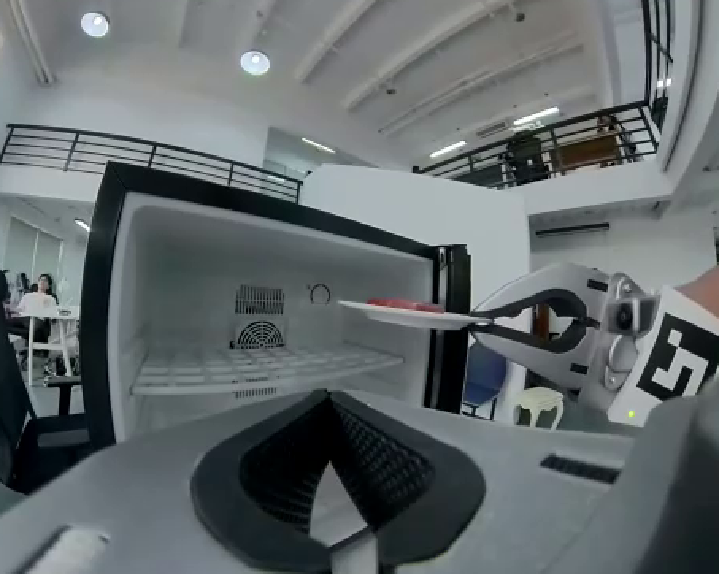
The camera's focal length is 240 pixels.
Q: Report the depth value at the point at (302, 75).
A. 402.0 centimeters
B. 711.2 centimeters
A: A. 402.0 centimeters
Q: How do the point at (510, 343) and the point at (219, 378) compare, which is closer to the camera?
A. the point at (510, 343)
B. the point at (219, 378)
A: A. the point at (510, 343)
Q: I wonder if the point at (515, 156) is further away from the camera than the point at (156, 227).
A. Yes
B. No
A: A. Yes
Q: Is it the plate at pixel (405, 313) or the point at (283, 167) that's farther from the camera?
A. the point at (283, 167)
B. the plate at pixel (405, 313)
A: A. the point at (283, 167)
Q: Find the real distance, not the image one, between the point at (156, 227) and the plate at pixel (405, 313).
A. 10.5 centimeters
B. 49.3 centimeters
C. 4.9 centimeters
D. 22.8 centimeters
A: D. 22.8 centimeters
